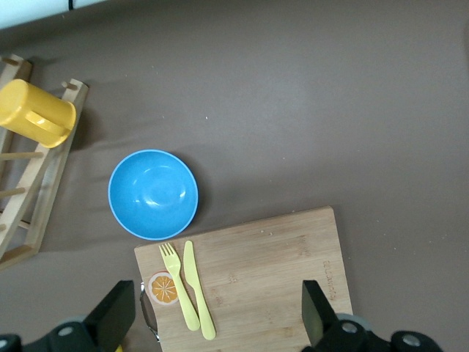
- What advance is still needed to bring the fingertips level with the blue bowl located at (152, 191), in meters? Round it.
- Around 0.29 meters forward.
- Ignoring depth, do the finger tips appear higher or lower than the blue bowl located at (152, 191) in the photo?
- In the photo, the finger tips appear lower than the blue bowl located at (152, 191).
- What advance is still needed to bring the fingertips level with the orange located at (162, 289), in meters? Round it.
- Around 0.29 meters forward.
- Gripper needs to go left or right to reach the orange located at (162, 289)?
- Should be left.
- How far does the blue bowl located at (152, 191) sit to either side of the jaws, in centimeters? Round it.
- For the blue bowl located at (152, 191): 13 centimeters left.
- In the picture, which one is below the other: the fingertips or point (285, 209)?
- The fingertips appear below point (285, 209) in the picture.
